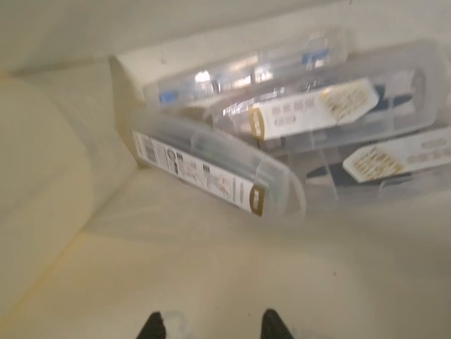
For alignment with the blurred compass set cases at (275, 133), the direction of travel is right.
The approach-axis offset between the TCP and the blurred compass set cases at (275, 133) is one hundred three millimetres.
